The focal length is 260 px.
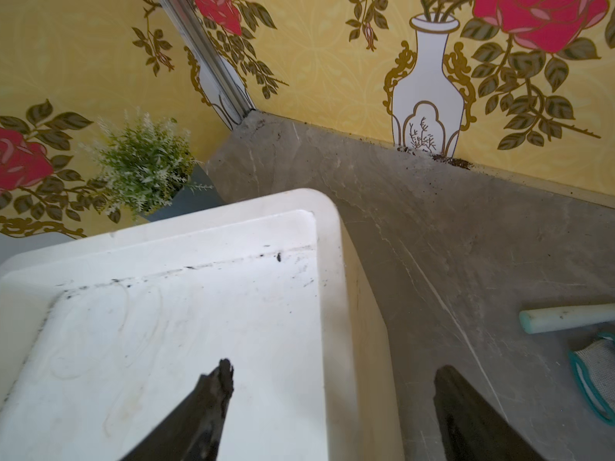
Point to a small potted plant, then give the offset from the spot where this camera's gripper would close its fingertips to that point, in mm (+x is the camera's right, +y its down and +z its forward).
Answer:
(142,167), offset (-236, -133, 287)

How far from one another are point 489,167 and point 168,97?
2.211 feet

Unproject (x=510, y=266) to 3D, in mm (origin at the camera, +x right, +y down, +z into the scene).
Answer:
(281, 47, 336)

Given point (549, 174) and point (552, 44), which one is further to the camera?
point (549, 174)

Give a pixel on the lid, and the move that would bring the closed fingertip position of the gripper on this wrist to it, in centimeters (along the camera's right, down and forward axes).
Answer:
(175, 343), offset (-9.6, 2.0, 8.7)

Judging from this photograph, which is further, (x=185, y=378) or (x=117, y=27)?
(x=117, y=27)

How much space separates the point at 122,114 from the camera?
1.852ft

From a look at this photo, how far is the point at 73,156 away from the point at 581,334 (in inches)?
32.88

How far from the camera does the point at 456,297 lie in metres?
0.340

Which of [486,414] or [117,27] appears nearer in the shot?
[486,414]

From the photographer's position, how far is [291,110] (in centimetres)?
64.3

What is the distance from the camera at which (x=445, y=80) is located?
377 millimetres

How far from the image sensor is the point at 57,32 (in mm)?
462

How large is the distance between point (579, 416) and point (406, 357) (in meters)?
0.178

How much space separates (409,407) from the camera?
30.2 centimetres

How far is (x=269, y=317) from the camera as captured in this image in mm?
173

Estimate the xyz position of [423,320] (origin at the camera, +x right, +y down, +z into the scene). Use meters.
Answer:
(0.159, 0.114, 0.340)

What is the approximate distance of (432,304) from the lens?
347 millimetres

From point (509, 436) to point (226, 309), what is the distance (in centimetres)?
16.3
